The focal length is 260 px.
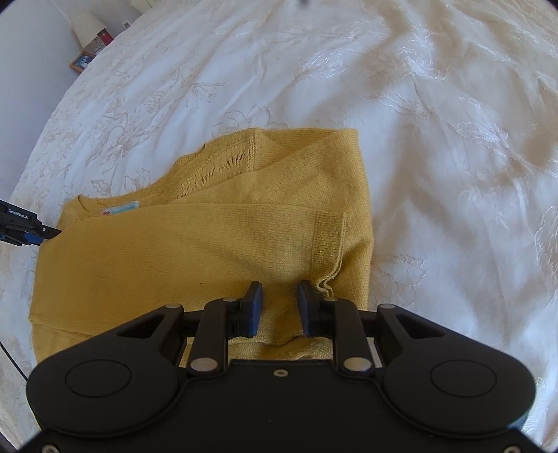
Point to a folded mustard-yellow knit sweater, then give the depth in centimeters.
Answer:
(195, 244), 14.4 centimeters

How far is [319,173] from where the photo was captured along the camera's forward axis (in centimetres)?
13.8

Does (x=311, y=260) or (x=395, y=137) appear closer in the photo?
(x=311, y=260)

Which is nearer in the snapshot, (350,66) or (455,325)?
(455,325)

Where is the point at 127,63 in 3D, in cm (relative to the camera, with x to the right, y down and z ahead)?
(-35.4, -37.7, 42.0)

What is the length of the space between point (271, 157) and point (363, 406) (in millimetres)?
150

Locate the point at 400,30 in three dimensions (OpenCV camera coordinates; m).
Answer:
(0.130, -0.216, 0.196)

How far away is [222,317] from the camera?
0.08 metres

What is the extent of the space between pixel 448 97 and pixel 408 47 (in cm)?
8.1

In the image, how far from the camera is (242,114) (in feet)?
0.66

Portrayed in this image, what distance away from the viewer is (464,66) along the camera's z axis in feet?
0.51

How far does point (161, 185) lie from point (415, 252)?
0.19 m

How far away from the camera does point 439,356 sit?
0.05 metres

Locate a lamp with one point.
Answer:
(85, 25)

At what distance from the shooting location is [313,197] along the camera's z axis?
0.13m

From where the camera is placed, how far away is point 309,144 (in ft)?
0.49

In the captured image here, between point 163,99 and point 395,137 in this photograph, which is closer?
point 395,137

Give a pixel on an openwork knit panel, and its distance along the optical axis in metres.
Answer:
(223, 167), 0.181 metres

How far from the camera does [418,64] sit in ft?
0.55

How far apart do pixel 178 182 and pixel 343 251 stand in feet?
0.46

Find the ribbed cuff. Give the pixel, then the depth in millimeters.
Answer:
[328,244], 120 millimeters
